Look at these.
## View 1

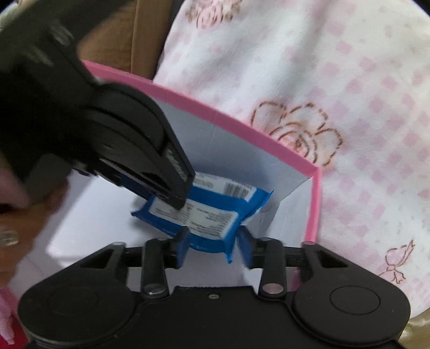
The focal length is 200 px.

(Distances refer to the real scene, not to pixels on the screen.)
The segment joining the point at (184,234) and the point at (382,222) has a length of 256 millimeters.
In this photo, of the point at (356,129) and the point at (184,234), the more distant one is the point at (356,129).
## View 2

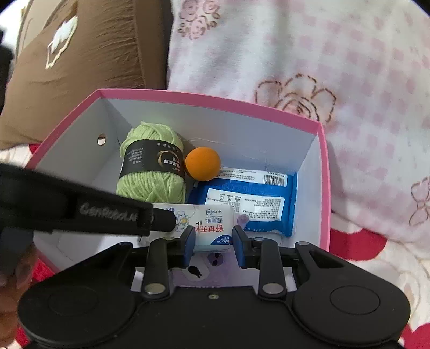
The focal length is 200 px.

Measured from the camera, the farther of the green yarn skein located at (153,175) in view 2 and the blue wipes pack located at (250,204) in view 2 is the blue wipes pack.
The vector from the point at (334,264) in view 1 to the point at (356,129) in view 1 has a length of 175 millimeters.
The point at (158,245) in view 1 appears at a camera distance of 84 millimeters.
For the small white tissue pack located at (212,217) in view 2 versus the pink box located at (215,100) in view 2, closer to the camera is the small white tissue pack.
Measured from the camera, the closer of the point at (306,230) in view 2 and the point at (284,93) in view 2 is the point at (306,230) in view 2.
